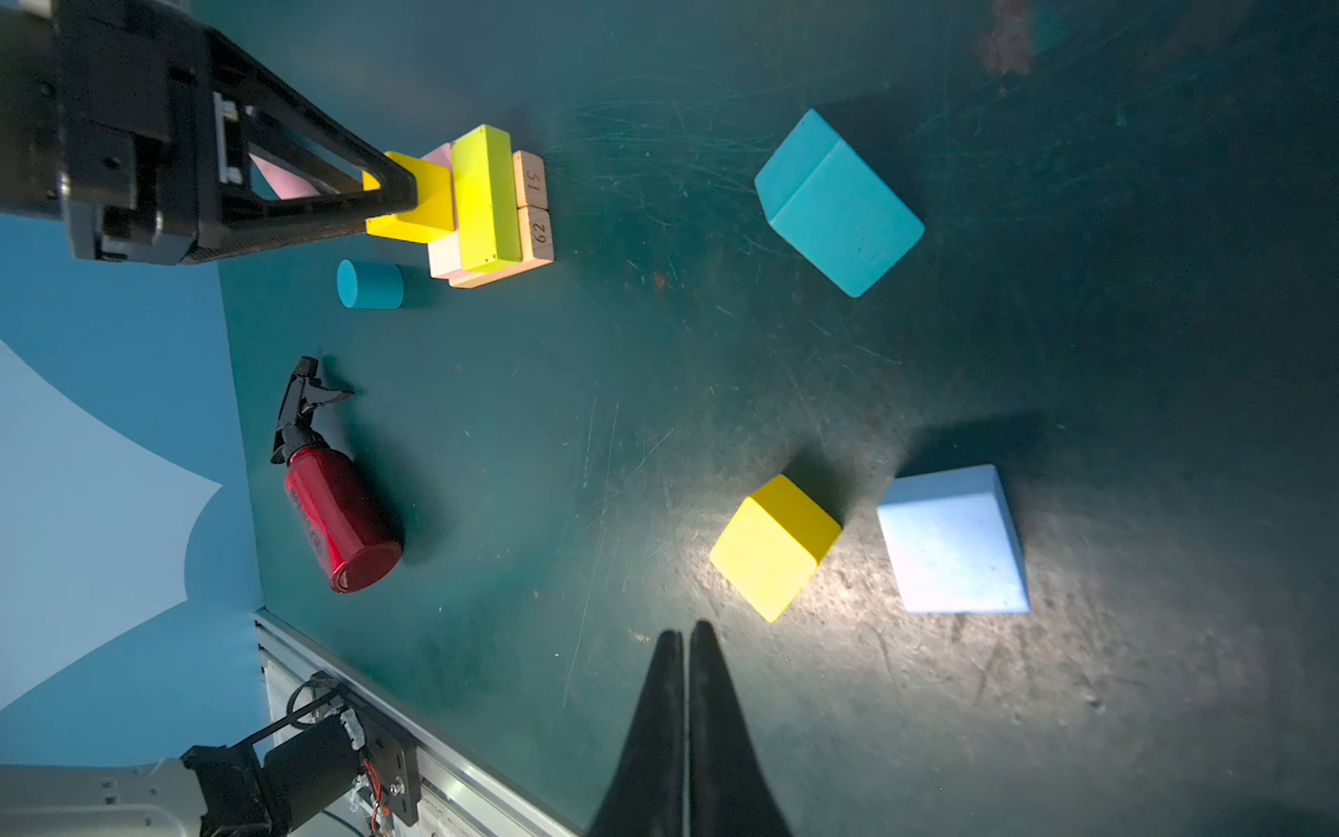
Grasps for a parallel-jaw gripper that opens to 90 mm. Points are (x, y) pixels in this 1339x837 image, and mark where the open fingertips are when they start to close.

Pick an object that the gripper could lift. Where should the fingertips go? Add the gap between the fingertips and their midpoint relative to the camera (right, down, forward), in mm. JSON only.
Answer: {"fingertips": [[771, 261], [891, 126]], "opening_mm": 52, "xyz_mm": [51, -58, 158]}

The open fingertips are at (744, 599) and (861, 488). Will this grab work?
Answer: Yes

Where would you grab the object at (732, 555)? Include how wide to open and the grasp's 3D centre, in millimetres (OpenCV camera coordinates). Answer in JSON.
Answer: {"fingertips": [[732, 485], [843, 591]], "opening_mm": 53, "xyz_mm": [41, 54, 178]}

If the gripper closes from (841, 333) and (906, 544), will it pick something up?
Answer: No

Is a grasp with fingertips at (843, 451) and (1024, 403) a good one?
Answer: No

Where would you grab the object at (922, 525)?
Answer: [[868, 534], [1061, 513]]

